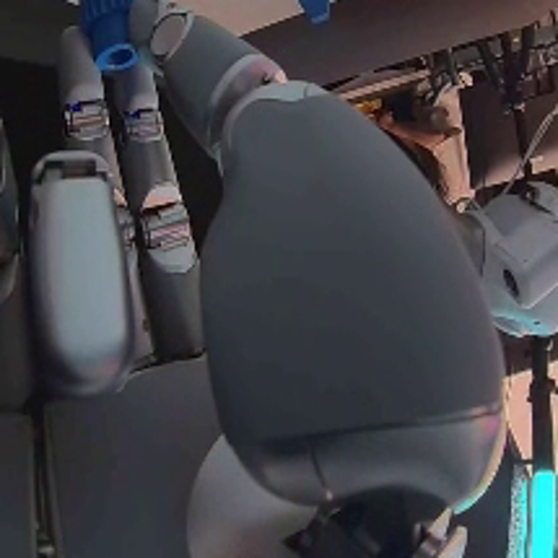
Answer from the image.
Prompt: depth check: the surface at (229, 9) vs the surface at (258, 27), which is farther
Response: The surface at (258, 27)

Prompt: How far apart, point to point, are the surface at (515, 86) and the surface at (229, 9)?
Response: 0.749 meters

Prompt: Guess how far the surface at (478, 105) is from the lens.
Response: 1.236 meters

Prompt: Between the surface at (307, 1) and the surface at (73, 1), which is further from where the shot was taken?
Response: The surface at (307, 1)

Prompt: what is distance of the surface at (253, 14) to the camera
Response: 0.212 meters

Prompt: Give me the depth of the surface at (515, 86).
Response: 0.645 meters

